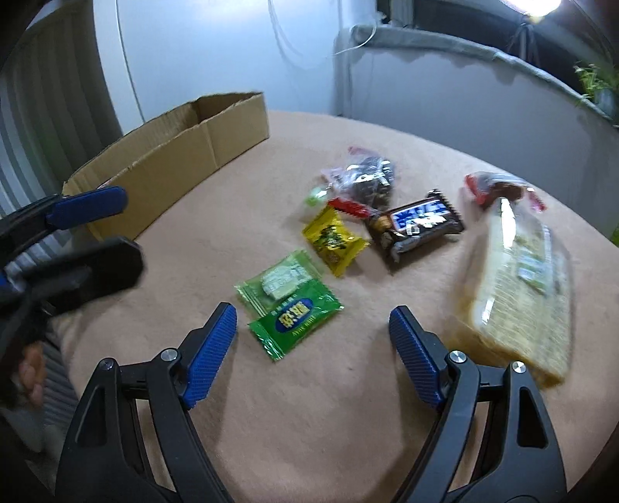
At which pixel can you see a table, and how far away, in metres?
(329, 417), 0.090 metres

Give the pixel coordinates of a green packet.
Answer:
[293,309]

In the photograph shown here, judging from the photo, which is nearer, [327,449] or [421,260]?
[327,449]

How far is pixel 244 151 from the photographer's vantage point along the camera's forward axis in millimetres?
273

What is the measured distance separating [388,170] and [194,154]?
183 mm

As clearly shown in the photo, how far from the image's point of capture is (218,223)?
0.608ft

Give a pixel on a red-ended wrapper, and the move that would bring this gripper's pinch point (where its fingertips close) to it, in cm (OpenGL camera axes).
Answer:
[499,185], offset (16.1, 8.8, -2.4)

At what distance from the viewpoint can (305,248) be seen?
16.1cm

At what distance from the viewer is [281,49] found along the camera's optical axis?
0.410 meters

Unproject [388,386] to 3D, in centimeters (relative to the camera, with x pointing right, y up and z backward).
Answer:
(3.8, -6.9, -9.7)

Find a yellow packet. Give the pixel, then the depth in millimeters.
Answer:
(334, 240), 149 millimeters

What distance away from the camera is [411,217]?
0.149m

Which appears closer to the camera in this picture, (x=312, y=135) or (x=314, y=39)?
(x=312, y=135)

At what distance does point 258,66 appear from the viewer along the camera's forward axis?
15.54 inches

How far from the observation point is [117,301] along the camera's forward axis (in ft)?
0.445

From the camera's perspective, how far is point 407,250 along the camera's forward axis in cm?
14.4

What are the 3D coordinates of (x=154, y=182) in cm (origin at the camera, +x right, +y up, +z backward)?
(-14.2, 5.7, -17.8)

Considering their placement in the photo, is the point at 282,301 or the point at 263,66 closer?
the point at 282,301

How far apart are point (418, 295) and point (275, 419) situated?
10.5 centimetres

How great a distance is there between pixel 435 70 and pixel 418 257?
0.639 meters

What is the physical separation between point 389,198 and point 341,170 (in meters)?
0.061

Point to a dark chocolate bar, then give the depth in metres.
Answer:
[416,224], 0.145 metres
